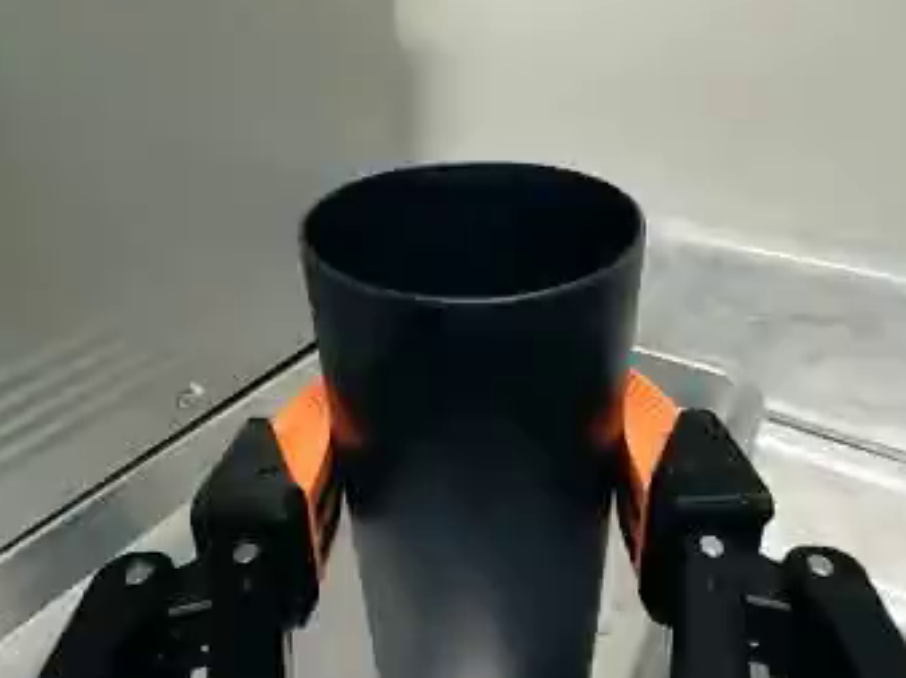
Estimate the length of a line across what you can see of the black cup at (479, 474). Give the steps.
Physical size ≈ 5.9 cm
Endpoints: (341, 474), (615, 474)
Size in the image = 615 - 341 = 274 px
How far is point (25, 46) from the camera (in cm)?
21.0
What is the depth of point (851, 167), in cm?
34.4
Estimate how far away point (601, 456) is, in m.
0.136
